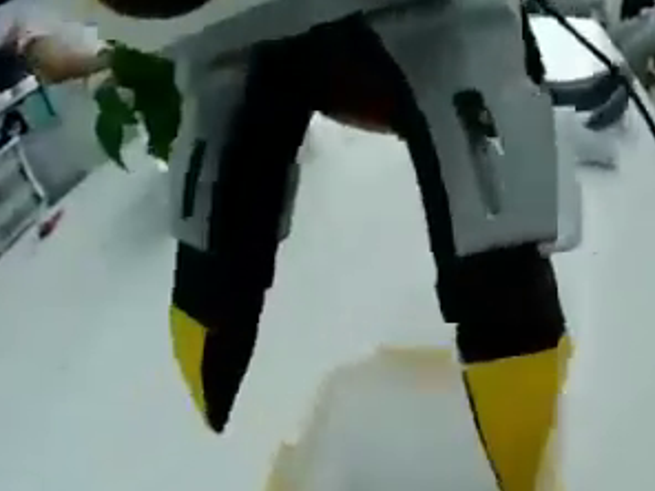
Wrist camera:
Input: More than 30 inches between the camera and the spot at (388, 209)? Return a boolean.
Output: False
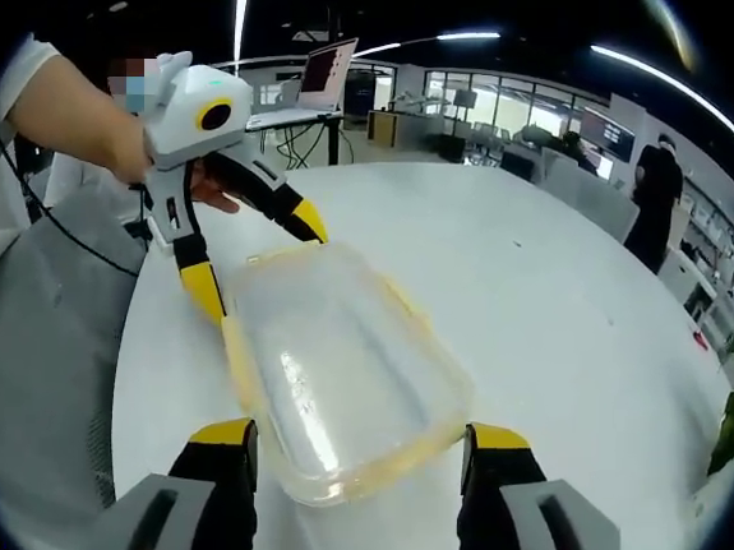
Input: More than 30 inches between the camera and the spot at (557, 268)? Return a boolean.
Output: False
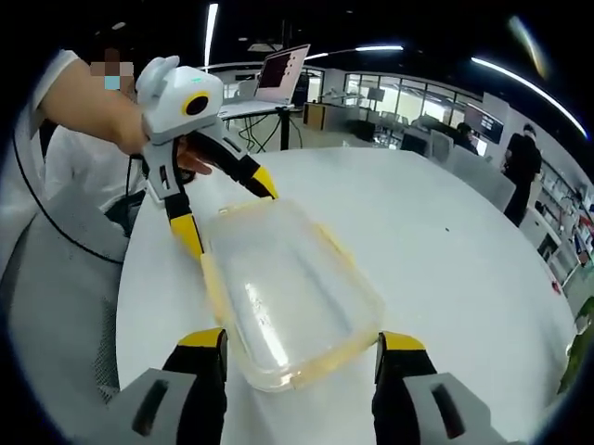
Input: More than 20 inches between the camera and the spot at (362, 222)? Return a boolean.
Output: False
